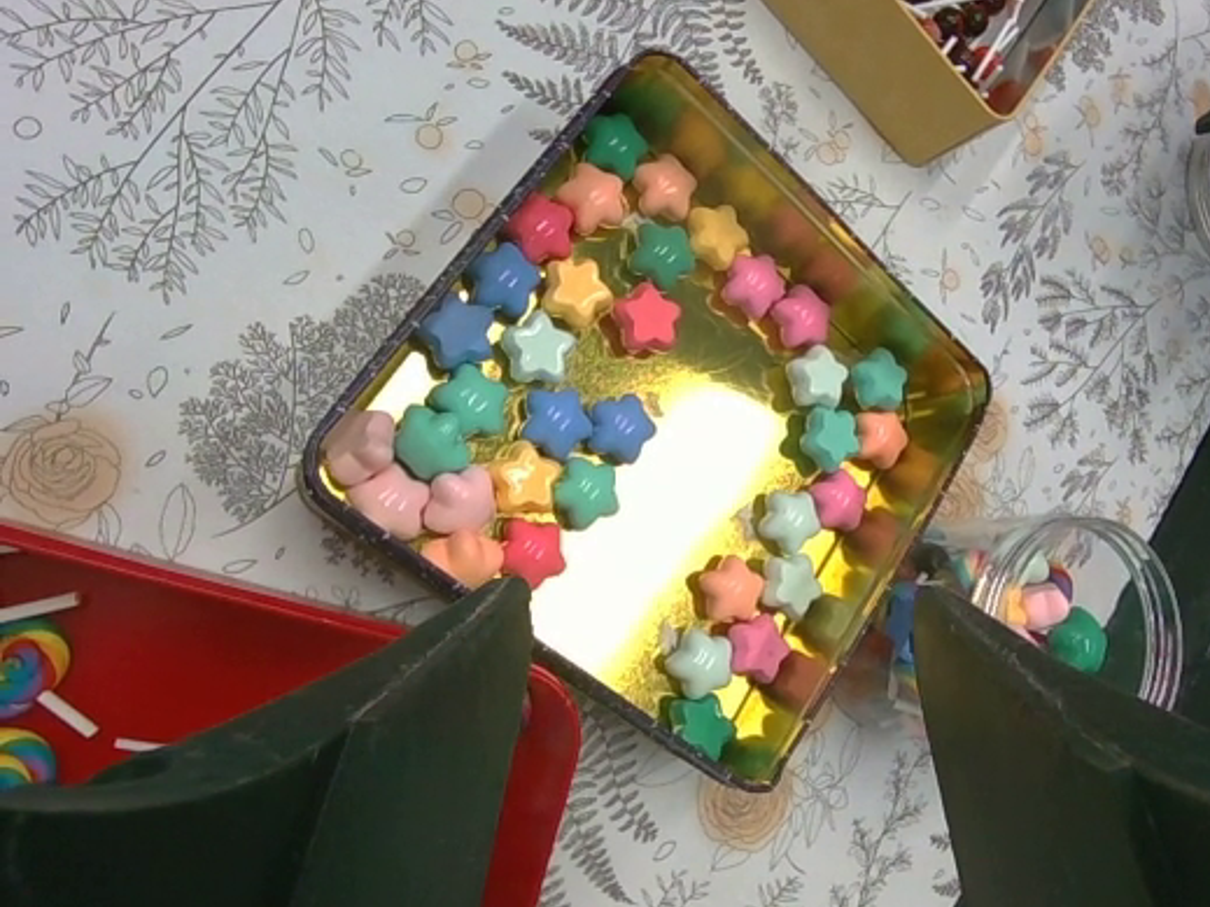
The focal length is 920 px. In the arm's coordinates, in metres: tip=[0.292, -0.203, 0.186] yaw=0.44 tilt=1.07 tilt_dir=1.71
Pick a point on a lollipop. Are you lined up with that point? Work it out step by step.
Lollipop: at (38, 649)
Where the gripper would land, going straight down: (479, 600)
Error right in the picture: about -0.115 m
Error up in the picture: about -0.014 m
Picture right, in the arm's axes = (cos(yaw), sin(yaw)) = (cos(0.44), sin(0.44)) = (0.905, 0.426)
Picture up, in the arm's axes = (-sin(yaw), cos(yaw)) = (-0.426, 0.905)
Move = error right * picture right + error up * picture up = -0.115 * (0.905, 0.426) + (-0.014) * (-0.426, 0.905) = (-0.098, -0.062) m
Target = tip + move = (0.292, -0.203) + (-0.098, -0.062) = (0.194, -0.265) m
Distance to move = sqrt((-0.098)^2 + (-0.062)^2) = 0.116 m
Lined up (within 0.02 m)? 0.116 >= 0.02, so no
